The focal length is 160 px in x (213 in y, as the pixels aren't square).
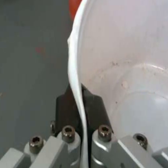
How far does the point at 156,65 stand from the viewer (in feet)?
0.66

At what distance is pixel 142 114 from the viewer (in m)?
0.19

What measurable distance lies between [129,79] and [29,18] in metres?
0.17

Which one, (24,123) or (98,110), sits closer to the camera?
(98,110)

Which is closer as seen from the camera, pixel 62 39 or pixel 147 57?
pixel 147 57

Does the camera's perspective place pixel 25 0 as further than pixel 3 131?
Yes

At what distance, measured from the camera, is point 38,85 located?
20.3cm

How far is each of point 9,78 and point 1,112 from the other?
37mm

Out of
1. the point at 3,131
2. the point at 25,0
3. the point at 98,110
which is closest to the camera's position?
the point at 98,110

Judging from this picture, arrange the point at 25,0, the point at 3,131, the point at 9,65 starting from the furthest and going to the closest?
1. the point at 25,0
2. the point at 9,65
3. the point at 3,131

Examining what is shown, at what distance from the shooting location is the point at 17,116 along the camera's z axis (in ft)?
0.59

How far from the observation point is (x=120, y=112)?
188mm

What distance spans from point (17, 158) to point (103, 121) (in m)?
0.05

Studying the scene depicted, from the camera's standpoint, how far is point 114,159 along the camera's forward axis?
0.08 meters

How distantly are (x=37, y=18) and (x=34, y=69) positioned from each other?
76mm

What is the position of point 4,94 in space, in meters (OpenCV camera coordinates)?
(-0.101, 0.010, 0.190)

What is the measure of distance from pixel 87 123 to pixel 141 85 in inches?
4.69

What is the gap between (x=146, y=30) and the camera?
183 mm

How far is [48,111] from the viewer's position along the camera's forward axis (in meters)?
0.19

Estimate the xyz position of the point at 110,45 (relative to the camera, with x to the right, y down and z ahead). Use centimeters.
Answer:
(2.8, -3.1, 17.7)

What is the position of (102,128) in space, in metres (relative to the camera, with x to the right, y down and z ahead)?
(0.010, 0.019, 0.094)

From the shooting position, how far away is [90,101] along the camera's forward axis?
0.12 metres

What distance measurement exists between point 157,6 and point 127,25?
31 mm
